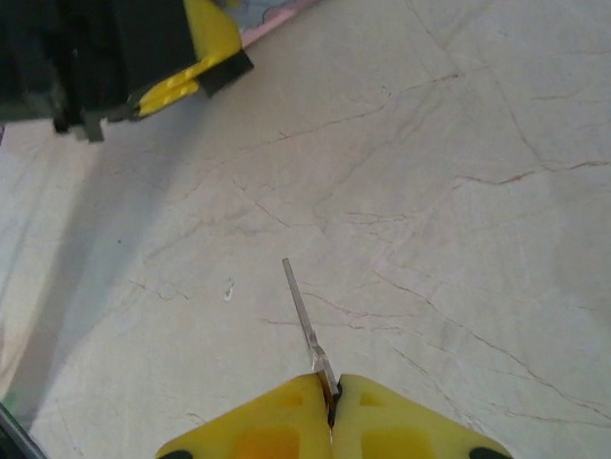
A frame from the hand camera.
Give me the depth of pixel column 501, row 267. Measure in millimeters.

158

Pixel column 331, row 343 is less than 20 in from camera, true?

Yes.

